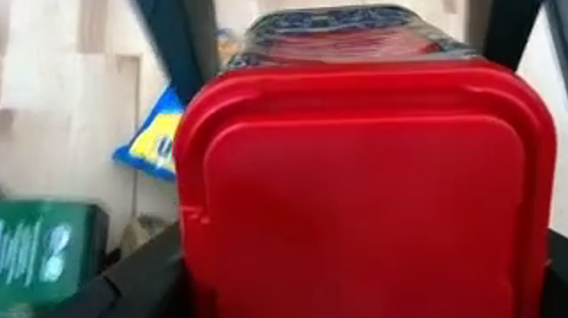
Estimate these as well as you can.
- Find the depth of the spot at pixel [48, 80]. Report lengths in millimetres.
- 380mm
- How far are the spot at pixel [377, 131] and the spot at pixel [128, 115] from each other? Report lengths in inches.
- 13in
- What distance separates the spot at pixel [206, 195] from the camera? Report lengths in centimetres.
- 7cm
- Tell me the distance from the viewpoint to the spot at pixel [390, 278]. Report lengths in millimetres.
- 74mm
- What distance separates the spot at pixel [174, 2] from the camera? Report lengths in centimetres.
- 14cm
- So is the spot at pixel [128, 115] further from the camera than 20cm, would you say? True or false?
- True
